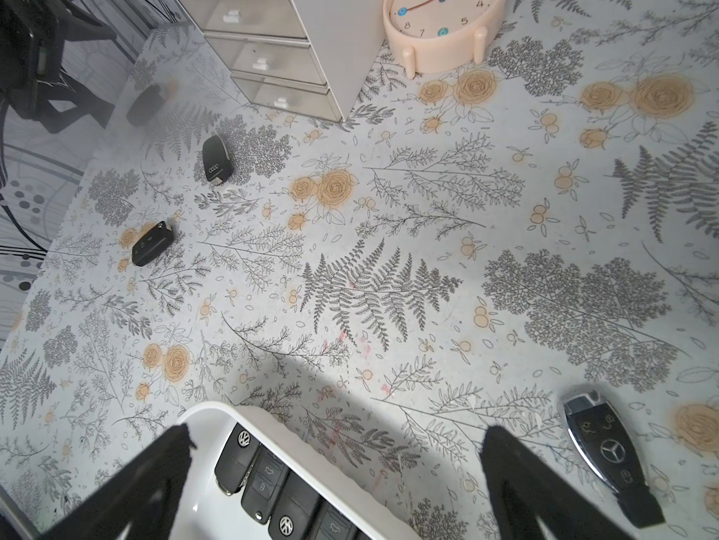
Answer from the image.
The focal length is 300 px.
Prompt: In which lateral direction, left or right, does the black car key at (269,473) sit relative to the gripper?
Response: Left, that's it.

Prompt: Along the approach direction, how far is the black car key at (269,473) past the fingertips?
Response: 10.1 centimetres or so.

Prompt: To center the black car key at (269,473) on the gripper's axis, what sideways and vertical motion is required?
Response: It's 5.9 centimetres to the left and 18.0 centimetres down.

